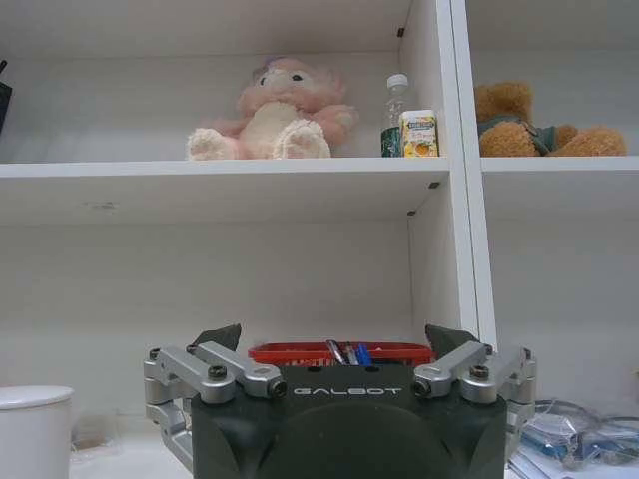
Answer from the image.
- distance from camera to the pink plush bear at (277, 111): 24 inches
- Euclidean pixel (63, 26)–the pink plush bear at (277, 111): 17 inches
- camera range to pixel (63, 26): 27 inches
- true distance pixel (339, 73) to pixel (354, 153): 7 inches
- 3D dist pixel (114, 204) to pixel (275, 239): 10 inches
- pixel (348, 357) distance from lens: 18 inches
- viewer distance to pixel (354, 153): 29 inches
